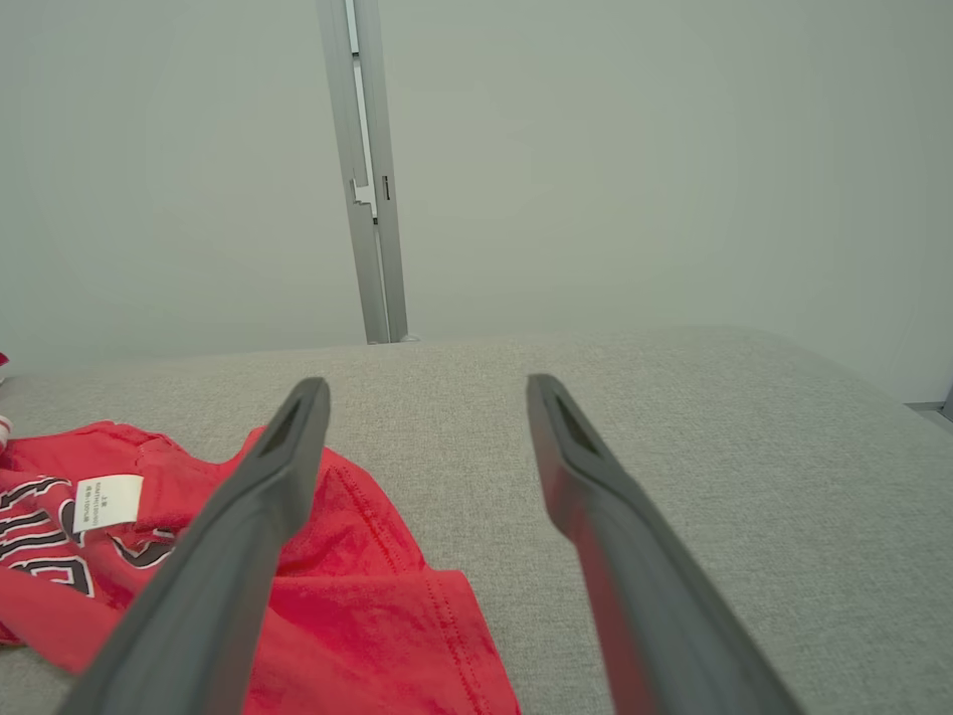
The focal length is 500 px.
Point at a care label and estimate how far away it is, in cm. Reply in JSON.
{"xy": [109, 495], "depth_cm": 24.1}
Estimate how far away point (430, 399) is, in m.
0.40
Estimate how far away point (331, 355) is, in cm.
49.4
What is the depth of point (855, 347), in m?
0.76
